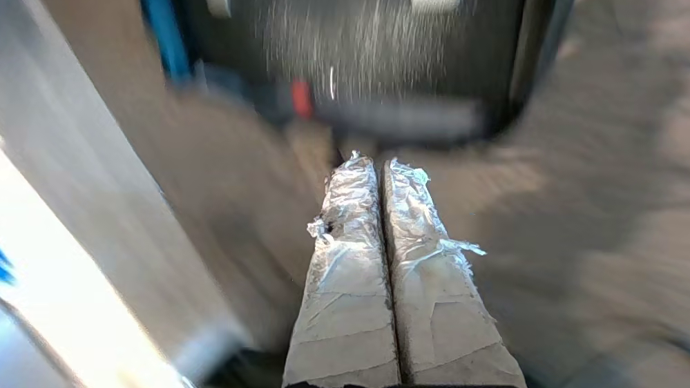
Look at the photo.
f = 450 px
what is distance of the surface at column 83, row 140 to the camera around 79.4 cm
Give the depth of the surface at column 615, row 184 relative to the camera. around 38.6 cm
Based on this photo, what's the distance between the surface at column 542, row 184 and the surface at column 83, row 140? around 76.5 cm
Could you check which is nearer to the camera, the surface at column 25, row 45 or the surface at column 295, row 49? the surface at column 295, row 49
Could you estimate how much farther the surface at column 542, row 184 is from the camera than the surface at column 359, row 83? around 12.1 cm
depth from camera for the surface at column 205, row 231 around 75.3 cm
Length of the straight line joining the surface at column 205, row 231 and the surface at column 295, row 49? around 51.7 cm
